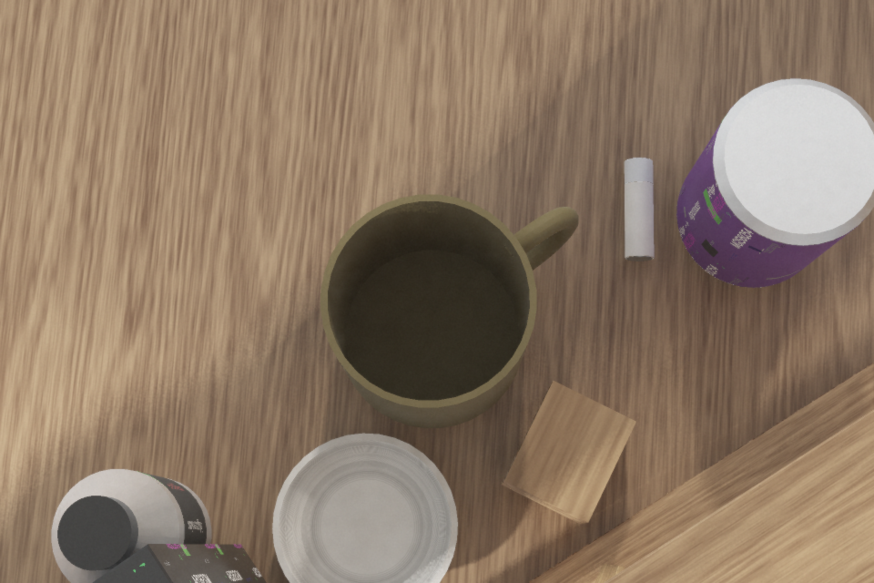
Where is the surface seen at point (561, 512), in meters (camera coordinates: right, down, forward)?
(0.059, 0.105, 0.674)

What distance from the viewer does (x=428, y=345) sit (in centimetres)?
70.3

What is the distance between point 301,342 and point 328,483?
71mm

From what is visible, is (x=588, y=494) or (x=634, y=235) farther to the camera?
(x=634, y=235)

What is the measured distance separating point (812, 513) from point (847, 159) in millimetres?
223

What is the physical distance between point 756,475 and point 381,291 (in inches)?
7.98

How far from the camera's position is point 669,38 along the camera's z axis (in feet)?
2.407

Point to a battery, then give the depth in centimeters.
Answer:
(638, 209), 70.3 centimeters

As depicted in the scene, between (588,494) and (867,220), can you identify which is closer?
(588,494)

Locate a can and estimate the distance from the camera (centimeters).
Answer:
[778,183], 60.7 centimeters

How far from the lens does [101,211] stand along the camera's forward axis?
72.1 centimetres

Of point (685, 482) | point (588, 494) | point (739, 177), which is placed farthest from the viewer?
point (685, 482)

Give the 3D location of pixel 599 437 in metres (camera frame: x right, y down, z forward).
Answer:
(0.075, 0.067, 0.654)

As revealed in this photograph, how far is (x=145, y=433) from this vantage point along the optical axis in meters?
0.701

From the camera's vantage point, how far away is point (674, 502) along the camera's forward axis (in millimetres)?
683

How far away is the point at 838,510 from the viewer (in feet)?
1.420

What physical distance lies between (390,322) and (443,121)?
0.108 metres

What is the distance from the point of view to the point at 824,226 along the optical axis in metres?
0.603

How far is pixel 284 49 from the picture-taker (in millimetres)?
735
